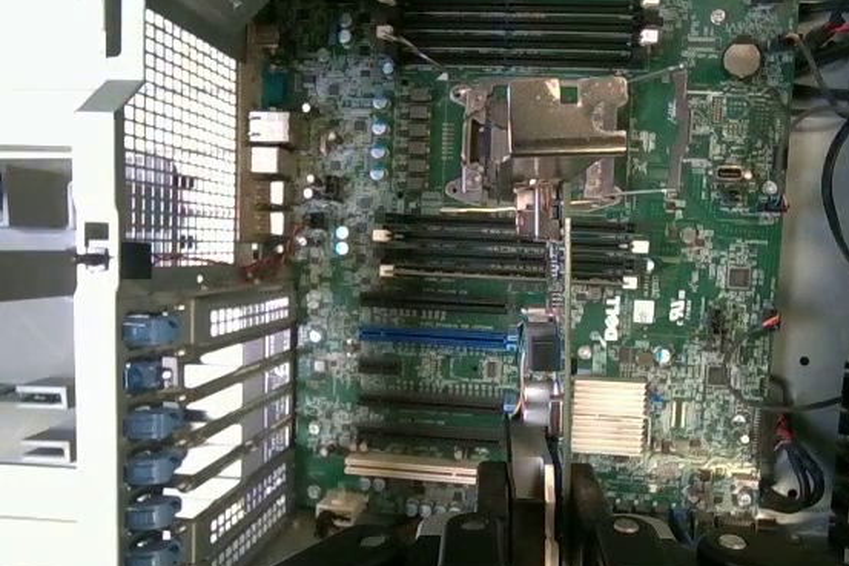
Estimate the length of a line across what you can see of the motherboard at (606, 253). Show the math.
Physical size ≈ 28.5 cm
Edges: (295, 253), (779, 253)
Size in the image = 779 - 295 = 484 px
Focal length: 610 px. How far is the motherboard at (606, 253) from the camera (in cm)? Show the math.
Distance from the camera = focal length * physical size / size in the image = 610 * 28.5 / 484 = 35.9 cm
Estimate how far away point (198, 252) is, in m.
0.30
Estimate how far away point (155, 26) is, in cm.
24.4
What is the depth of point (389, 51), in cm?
35.0
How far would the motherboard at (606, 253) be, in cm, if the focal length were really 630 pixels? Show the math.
Distance from the camera = focal length * physical size / size in the image = 630 * 28.5 / 484 = 37.1 cm
